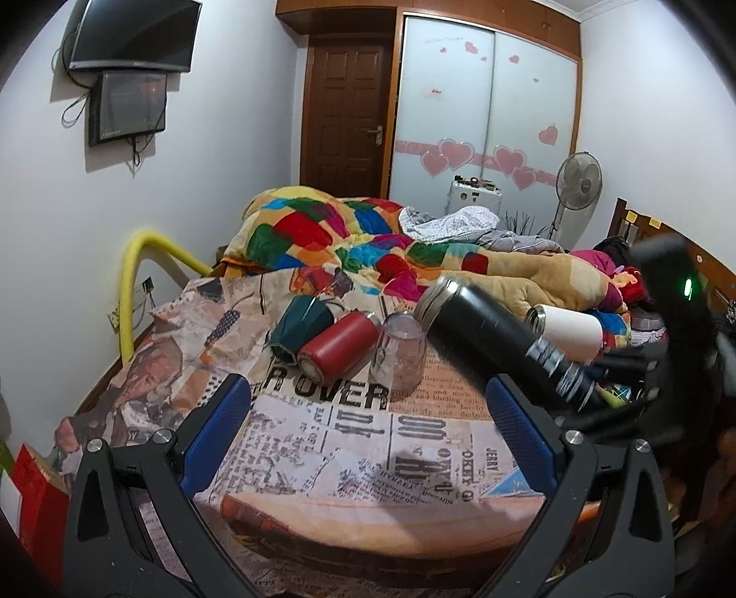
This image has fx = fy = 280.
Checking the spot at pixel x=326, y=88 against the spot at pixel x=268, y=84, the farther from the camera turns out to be the spot at pixel x=326, y=88.
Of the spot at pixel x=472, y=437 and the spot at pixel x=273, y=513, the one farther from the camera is the spot at pixel x=472, y=437.
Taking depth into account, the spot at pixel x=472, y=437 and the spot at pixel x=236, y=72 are 2.20 m apart.
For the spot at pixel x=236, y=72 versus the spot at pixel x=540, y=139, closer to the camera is the spot at pixel x=236, y=72.
